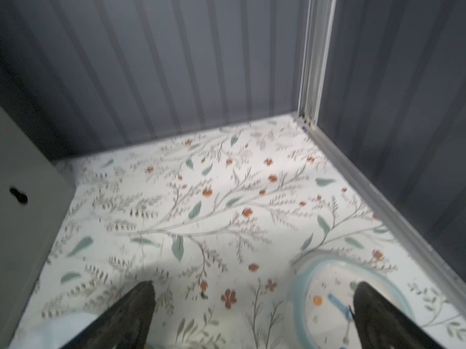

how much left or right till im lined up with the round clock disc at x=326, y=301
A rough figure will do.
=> 66mm right
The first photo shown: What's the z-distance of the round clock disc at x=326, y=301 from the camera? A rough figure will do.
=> 181mm
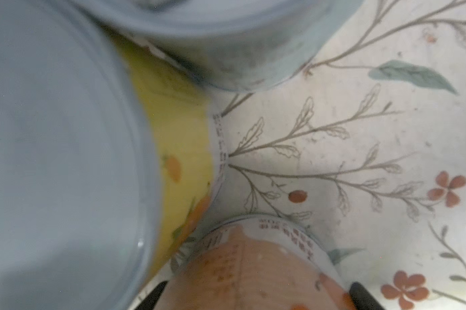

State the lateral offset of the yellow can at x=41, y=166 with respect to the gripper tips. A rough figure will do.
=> 39mm left
